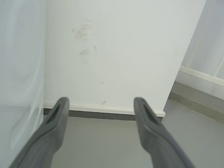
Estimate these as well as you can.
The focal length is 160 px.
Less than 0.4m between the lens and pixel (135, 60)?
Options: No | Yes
No
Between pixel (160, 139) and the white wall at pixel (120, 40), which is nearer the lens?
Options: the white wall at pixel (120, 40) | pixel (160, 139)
pixel (160, 139)
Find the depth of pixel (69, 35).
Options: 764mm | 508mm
764mm
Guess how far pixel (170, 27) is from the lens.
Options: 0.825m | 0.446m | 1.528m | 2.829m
0.825m
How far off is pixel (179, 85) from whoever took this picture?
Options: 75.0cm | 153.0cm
153.0cm
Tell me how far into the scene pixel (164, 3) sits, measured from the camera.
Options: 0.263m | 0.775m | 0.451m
0.775m
